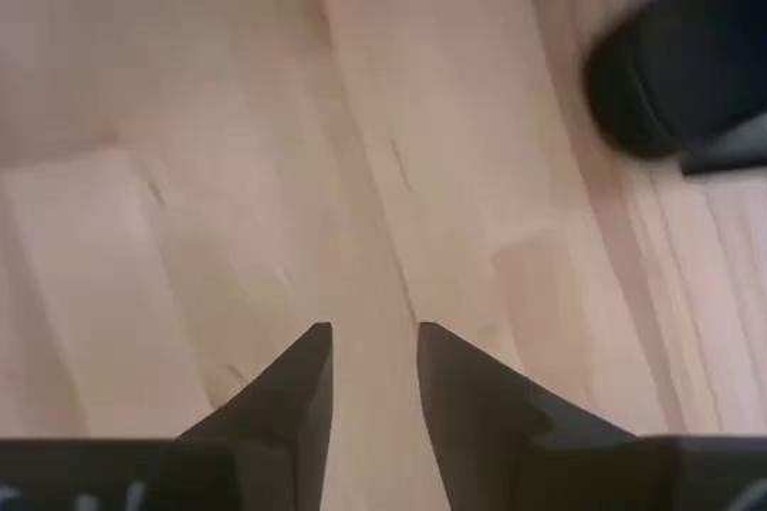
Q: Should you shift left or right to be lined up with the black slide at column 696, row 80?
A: The black slide at column 696, row 80? right.
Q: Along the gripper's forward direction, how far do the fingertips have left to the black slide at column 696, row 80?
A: Still 146 millimetres.
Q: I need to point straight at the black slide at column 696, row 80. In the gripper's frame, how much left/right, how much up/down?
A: Move 164 millimetres right and 59 millimetres up.
